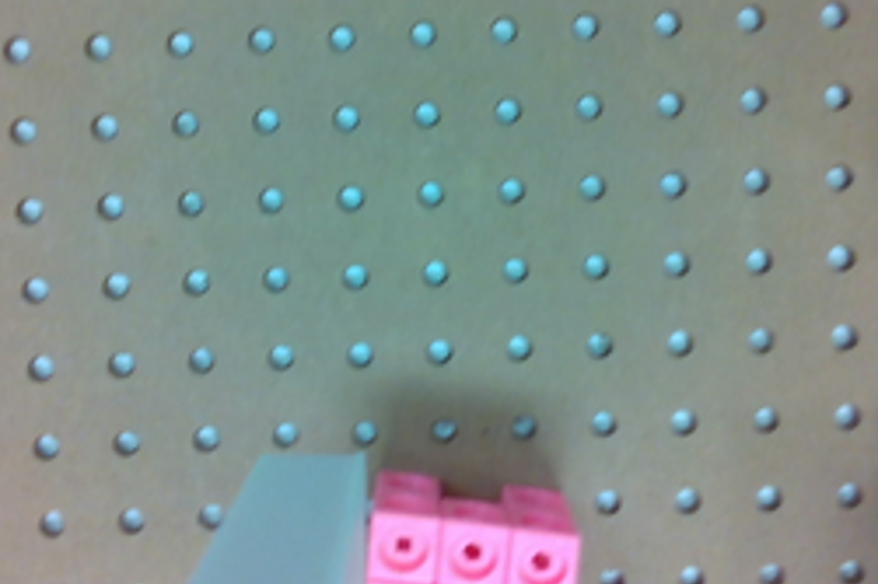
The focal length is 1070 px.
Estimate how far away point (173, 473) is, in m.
0.343
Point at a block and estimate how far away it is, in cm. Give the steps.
Position in the image: (473, 526)
Opposite edges: (443, 544), (510, 547)
Size in the image = √((510 - 443)² + (547 - 544)²) = 67 px
Physical size ≈ 1.9 cm
Depth = focal length · physical size / size in the image = 1070 · 1.9 / 67 = 30.3 cm
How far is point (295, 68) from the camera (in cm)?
33.5
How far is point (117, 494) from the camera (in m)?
0.344
